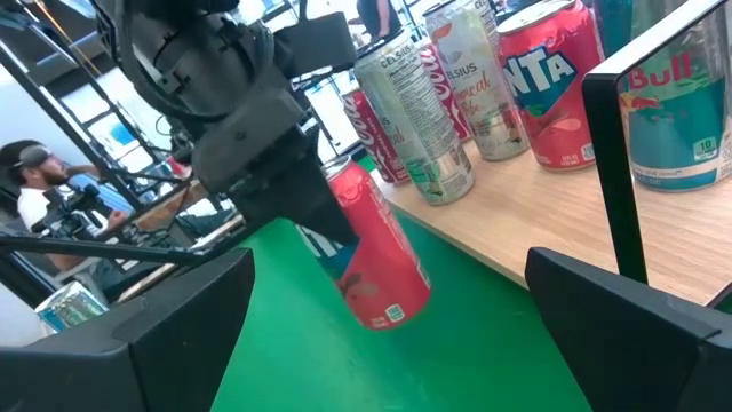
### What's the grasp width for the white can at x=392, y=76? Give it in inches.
around 2.0 in

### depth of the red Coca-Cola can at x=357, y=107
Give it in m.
around 0.397 m

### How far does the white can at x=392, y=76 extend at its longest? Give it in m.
around 0.153 m

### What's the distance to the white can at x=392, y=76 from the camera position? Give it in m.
around 0.296 m

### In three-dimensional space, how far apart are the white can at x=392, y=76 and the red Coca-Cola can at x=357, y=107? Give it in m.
around 0.105 m

